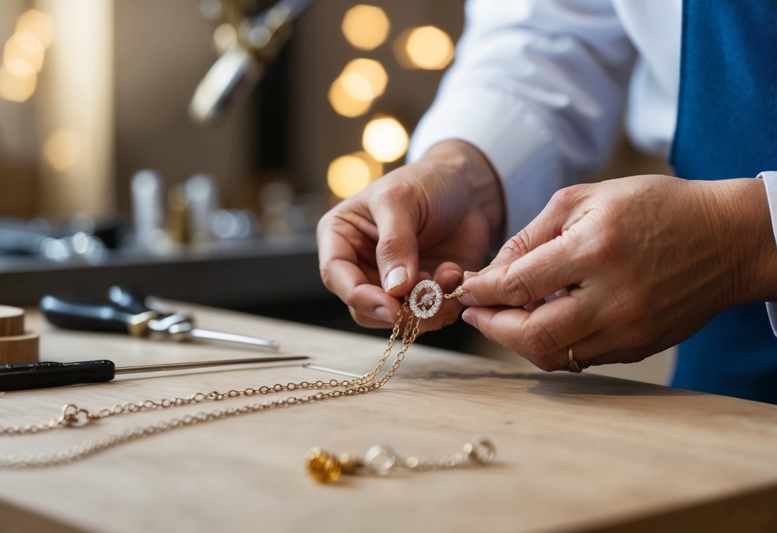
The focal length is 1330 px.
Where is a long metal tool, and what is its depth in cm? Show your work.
Pixel: (134, 318)
Opposite edges: (40, 302), (278, 344)
Size in the image = sqrt((278 - 40)**2 + (344 - 302)**2) = 242 px
Actual size ~ 14.0 cm
Depth = focal length * actual size / size in the image = 1330 * 14.0 / 242 = 76.9 cm
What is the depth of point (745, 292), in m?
0.618
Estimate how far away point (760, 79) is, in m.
0.697
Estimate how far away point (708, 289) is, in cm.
61.1
